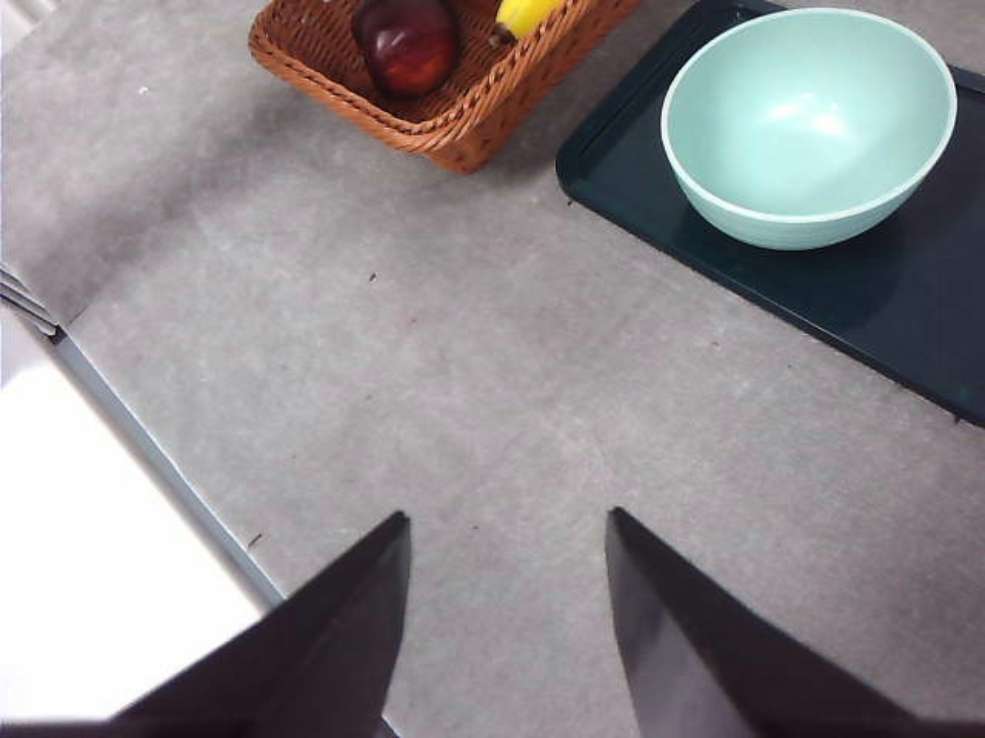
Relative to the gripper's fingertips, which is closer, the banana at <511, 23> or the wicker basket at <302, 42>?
the banana
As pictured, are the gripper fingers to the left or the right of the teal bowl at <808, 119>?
left
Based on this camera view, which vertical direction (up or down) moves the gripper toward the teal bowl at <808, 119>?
up
